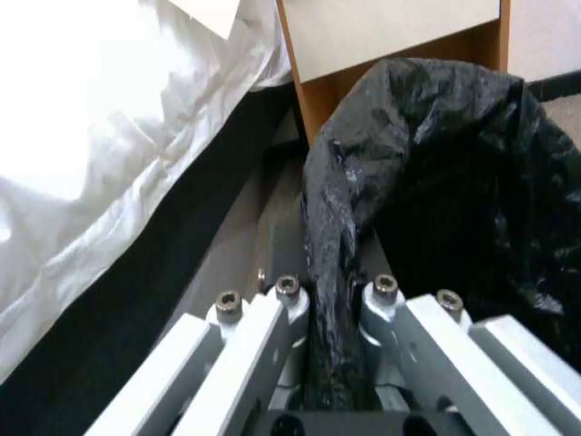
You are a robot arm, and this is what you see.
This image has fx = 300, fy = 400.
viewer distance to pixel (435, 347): 2.8 inches
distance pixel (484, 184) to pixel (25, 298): 12.5 inches
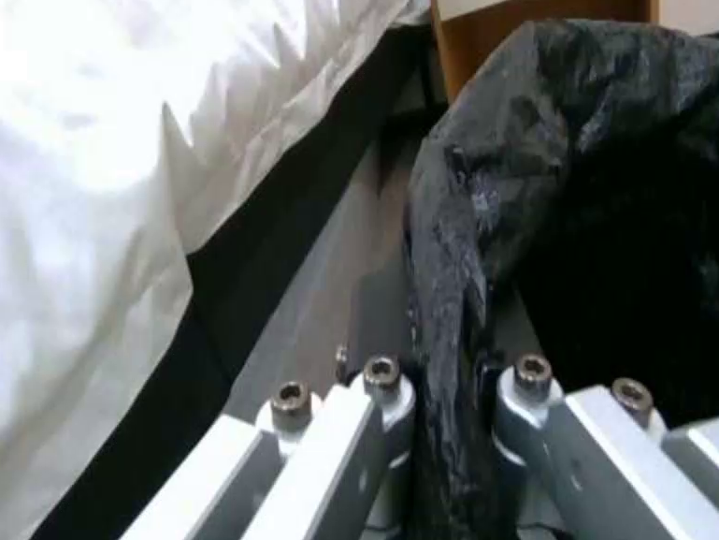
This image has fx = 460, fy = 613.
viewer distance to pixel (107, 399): 11.5 inches
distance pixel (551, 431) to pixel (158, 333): 11.6 inches
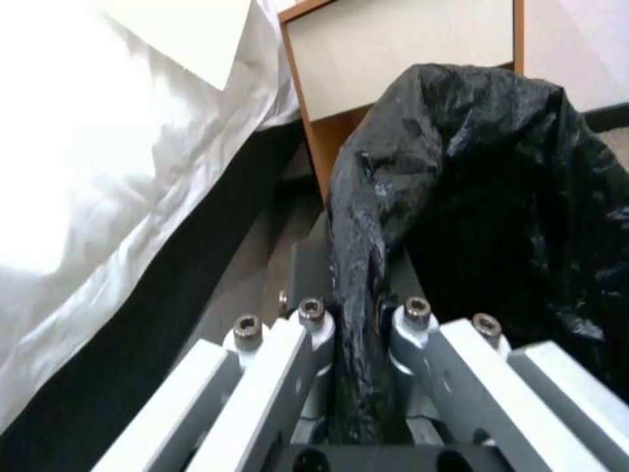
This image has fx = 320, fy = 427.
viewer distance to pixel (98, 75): 11.8 inches
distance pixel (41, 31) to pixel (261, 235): 24.3 inches
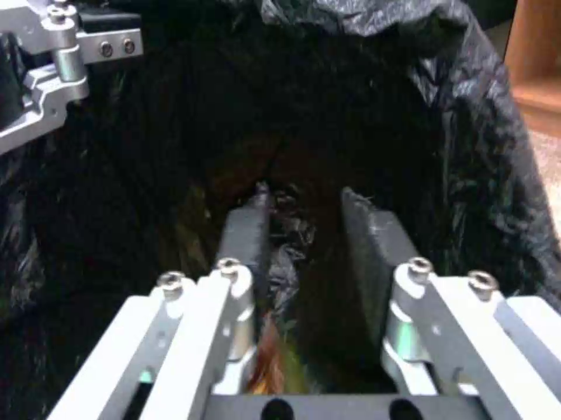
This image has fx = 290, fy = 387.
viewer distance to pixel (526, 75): 35.7 inches
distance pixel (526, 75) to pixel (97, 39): 47.1 inches
